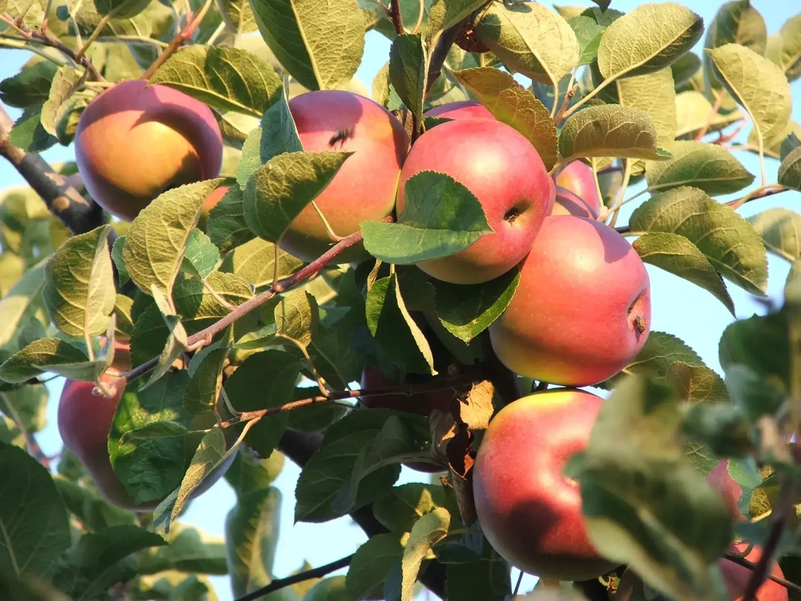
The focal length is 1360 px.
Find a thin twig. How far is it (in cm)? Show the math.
Pixel: (360, 393)
Opposite edges: (219, 424), (478, 372)
Apparent size = √((478 − 219)² + (424 − 372)²) = 264 px
Real size ≈ 11.3 cm
Depth = focal length × real size / apparent size = 1360 × 11.3 / 264 = 58.2 cm
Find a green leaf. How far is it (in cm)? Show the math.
Pixel: (709, 233)
Opposite edges: (651, 198), (766, 270)
Apparent size = √((766 − 651)² + (270 − 198)²) = 136 px
Real size ≈ 5.9 cm
Depth = focal length × real size / apparent size = 1360 × 5.9 / 136 = 59.0 cm
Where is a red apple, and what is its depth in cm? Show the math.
Pixel: (538, 485)
Opposite edges: (535, 393), (541, 576)
Apparent size = √((541 − 535)² + (576 − 393)²) = 183 px
Real size ≈ 7.1 cm
Depth = focal length × real size / apparent size = 1360 × 7.1 / 183 = 52.8 cm
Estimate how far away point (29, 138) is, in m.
0.724
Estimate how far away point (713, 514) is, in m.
0.365
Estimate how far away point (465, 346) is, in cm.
58.7
